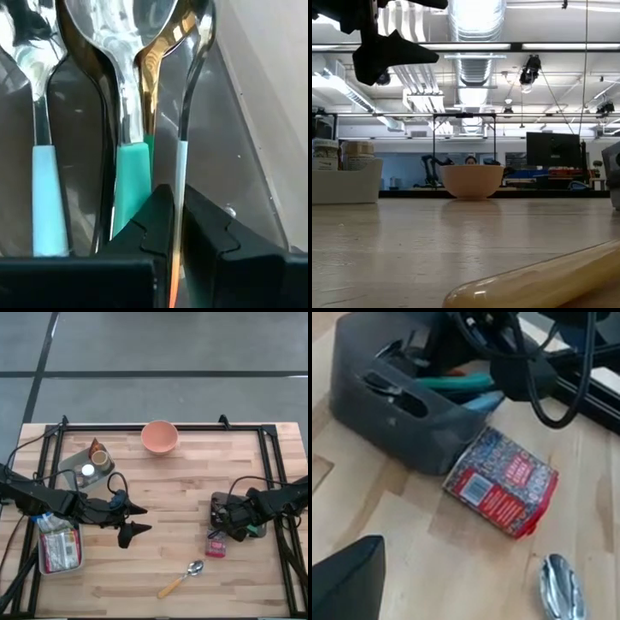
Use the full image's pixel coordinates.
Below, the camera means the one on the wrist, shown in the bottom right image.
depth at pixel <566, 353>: 0.568 m
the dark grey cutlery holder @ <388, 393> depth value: 0.346 m
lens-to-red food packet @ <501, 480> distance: 0.364 m
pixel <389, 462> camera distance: 0.386 m
